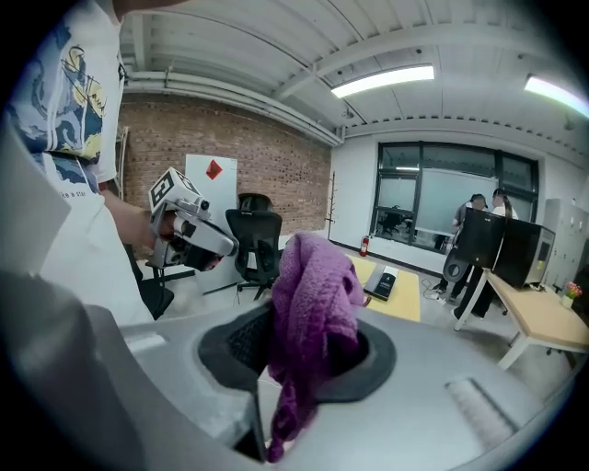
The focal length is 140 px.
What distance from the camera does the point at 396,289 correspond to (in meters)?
0.560

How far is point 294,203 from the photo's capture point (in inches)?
103.43

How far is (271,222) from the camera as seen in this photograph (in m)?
1.004

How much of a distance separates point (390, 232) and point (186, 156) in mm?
3424

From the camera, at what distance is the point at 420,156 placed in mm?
1986

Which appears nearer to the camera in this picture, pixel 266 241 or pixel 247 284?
pixel 266 241

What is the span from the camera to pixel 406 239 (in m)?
2.418

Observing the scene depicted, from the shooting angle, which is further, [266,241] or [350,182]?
[350,182]

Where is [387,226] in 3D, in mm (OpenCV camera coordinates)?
(1872, -150, 2673)

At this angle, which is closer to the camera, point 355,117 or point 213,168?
point 213,168

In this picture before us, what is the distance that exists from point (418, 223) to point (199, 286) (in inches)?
141.08

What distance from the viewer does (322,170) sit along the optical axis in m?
2.978

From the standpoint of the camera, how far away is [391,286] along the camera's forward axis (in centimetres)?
50.0

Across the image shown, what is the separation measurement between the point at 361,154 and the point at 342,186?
0.809 meters

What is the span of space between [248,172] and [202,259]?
2008 millimetres

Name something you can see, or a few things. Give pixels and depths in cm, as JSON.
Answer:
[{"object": "cloth", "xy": [311, 318], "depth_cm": 6.6}, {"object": "phone", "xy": [384, 281], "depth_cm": 52.7}]

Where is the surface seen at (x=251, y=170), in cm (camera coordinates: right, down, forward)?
(-70.4, -93.8, 191.2)

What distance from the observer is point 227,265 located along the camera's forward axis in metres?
1.442
